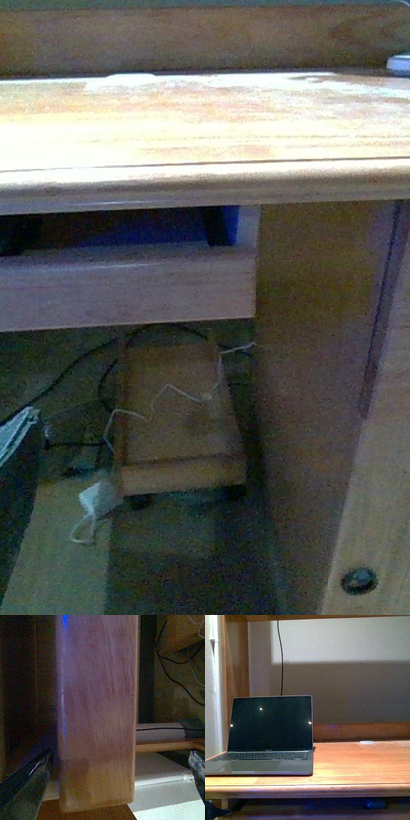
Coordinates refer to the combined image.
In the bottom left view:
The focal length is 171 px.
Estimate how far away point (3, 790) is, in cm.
6.7
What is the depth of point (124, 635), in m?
0.085
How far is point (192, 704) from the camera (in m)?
0.885
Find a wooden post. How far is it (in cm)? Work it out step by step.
Location: (95, 713)
Endpoints: (58, 713), (136, 713)
Size in pixels = 136 - 58 = 78 px
Physical size ≈ 4.0 cm
Distance from the camera = focal length × physical size / size in pixels = 171 × 4.0 / 78 = 8.8 cm
